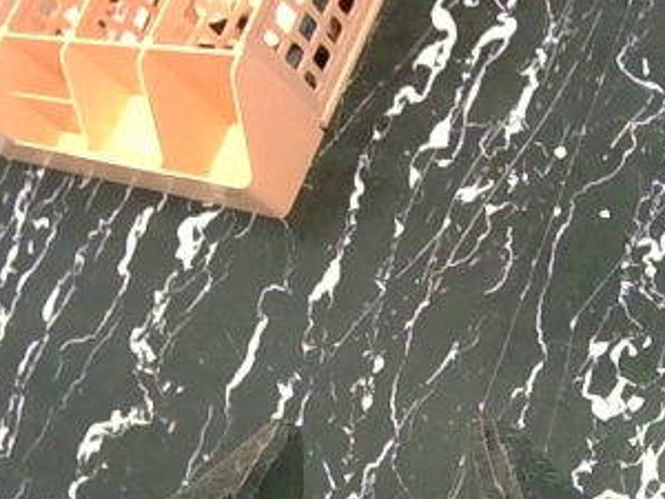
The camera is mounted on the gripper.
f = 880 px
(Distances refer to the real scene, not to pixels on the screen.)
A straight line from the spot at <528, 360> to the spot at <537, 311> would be 1.0in long.
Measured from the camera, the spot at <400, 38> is 22.8in away.
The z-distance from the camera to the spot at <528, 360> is 17.0in.
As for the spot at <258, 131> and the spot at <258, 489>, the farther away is the spot at <258, 131>.
